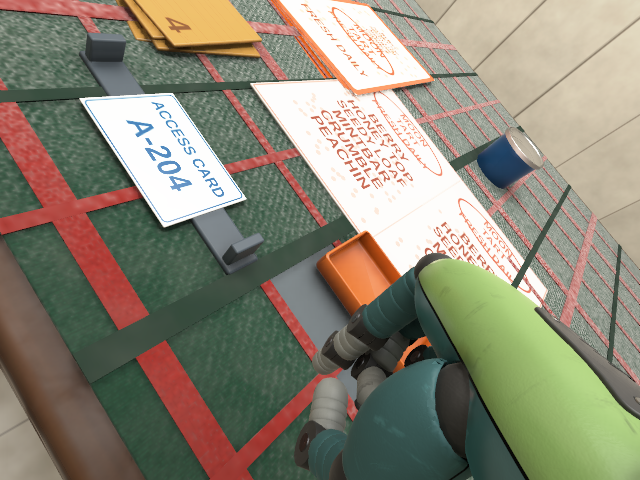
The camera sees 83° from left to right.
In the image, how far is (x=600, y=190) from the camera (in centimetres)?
161.0

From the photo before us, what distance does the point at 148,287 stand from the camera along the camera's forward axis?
0.276 metres

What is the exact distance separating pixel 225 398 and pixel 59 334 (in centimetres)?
11.7

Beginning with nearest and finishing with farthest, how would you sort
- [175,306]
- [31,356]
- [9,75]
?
[31,356] < [175,306] < [9,75]

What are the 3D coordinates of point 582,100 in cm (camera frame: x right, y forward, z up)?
(111.2, 154.3, 59.1)

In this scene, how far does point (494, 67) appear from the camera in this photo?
1.700 metres

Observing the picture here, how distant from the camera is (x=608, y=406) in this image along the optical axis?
0.226 feet

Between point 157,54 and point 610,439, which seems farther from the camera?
point 157,54

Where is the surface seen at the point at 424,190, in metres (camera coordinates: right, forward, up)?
(0.166, 0.578, 0.078)

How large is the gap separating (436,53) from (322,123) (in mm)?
682

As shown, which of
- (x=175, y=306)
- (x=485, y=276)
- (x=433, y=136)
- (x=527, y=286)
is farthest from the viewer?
(x=433, y=136)

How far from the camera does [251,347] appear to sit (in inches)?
11.69

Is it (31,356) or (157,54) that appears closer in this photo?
(31,356)

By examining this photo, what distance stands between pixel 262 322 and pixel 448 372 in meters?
0.238

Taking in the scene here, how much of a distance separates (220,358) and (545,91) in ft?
6.126

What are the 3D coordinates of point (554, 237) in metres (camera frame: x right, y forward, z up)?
(0.516, 0.801, 0.005)

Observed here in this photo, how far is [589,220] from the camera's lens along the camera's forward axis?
1018mm

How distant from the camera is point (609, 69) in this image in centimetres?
145.8

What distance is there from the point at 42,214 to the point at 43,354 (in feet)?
0.324

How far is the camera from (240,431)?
0.261 m

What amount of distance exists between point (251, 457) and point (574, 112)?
1884mm

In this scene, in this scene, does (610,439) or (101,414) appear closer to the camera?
(610,439)

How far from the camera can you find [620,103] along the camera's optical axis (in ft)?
4.831
